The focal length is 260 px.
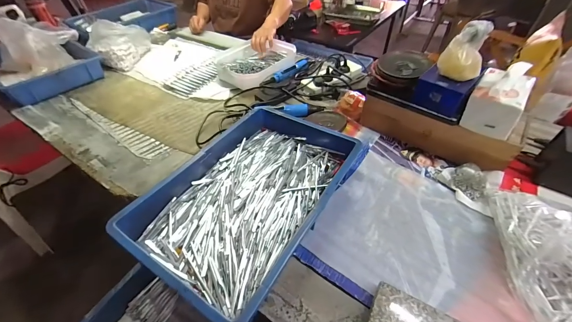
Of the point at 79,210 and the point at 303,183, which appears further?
the point at 79,210

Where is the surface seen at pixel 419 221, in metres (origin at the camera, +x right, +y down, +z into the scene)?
(0.264, 0.120, 0.513)

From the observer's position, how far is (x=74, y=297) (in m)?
1.022

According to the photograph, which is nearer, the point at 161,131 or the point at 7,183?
the point at 161,131

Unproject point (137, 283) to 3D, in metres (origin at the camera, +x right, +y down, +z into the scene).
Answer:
(-0.322, 0.265, 0.562)

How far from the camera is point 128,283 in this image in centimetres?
54.1

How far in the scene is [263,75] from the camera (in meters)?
0.859

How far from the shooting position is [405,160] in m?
0.639

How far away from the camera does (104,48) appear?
3.262 feet

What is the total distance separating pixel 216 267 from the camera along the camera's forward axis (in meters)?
0.429

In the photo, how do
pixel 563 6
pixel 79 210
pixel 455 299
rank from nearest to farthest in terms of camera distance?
pixel 455 299 → pixel 79 210 → pixel 563 6

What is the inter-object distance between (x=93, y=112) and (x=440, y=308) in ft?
3.316

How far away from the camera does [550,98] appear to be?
2.318ft

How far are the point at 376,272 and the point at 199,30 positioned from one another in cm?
128.1

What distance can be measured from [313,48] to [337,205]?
1.157 m

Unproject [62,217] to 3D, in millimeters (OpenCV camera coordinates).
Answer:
(-1094, 275, 1269)

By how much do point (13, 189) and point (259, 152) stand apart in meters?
1.009

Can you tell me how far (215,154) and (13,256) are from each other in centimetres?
128.6

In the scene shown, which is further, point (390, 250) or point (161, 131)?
point (161, 131)

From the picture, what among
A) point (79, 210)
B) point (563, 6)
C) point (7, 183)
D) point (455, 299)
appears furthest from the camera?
point (563, 6)

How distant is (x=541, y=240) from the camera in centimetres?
39.6

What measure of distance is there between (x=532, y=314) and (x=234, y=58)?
1.019 m

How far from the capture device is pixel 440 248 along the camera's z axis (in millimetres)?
471
